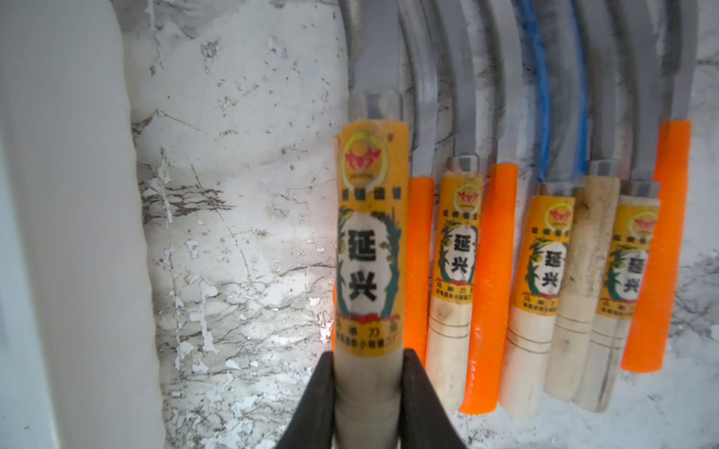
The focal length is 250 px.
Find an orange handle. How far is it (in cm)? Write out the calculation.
Location: (493, 281)
Opposite edges: (478, 414), (506, 163)
Size in the image = √((506 − 478)² + (414 − 163)²) = 253 px
Physical size ≈ 14.0 cm
Depth = focal length × physical size / size in the image = 250 × 14.0 / 253 = 13.8 cm
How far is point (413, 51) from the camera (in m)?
0.132
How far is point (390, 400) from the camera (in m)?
0.067
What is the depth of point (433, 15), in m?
0.130
